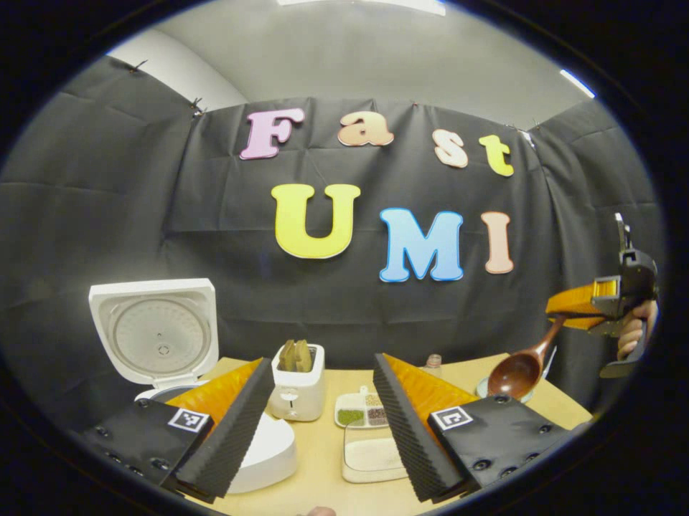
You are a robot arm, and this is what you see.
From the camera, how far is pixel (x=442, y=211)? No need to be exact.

89 centimetres, roughly.

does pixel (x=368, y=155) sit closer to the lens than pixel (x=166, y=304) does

No.

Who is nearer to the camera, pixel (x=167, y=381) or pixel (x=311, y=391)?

Going with pixel (x=167, y=381).

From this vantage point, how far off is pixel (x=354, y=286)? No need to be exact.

About 87 centimetres.

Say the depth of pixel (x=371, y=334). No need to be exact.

Close to 87 centimetres.

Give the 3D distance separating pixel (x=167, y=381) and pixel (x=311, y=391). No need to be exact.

roughly 34 centimetres

